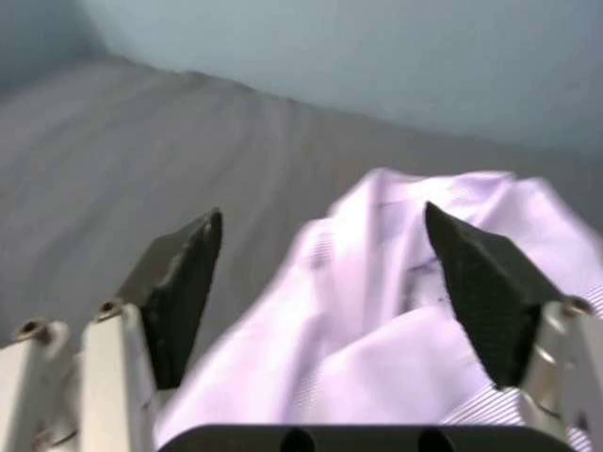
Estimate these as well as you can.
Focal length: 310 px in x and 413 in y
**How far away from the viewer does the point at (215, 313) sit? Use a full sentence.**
Measured from the camera, the point at (215, 313) is 36.2 cm away.

